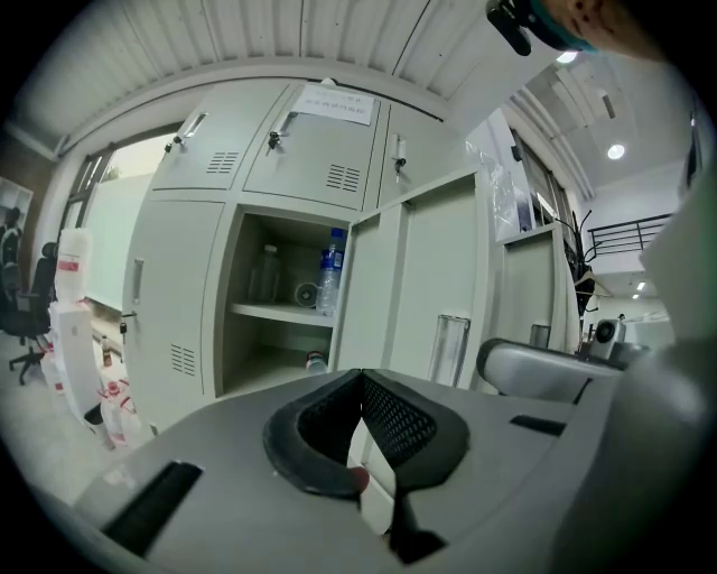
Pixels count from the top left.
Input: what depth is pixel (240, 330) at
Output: 412 millimeters.
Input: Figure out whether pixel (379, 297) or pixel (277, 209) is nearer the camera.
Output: Pixel (379, 297).
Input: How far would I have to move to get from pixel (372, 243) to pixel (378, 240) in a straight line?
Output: 29 millimeters.
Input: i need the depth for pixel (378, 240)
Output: 259 millimeters.
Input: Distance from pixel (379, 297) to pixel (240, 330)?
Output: 415 millimeters.
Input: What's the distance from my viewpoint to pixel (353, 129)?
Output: 346 millimeters.
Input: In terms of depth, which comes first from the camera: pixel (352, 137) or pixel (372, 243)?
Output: Pixel (372, 243).
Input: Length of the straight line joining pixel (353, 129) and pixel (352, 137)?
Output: 32 millimeters.
